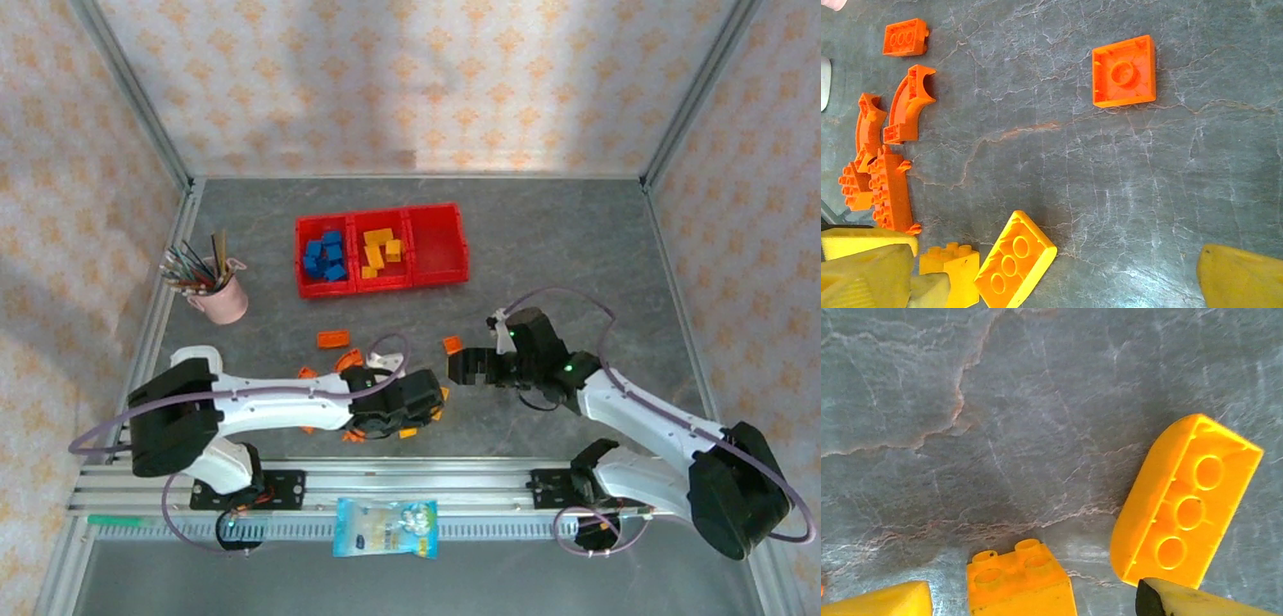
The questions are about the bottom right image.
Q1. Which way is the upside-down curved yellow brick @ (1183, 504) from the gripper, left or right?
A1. right

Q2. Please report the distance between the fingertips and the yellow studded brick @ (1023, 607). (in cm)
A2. 0.6

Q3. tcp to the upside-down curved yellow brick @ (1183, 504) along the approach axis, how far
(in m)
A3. 0.034

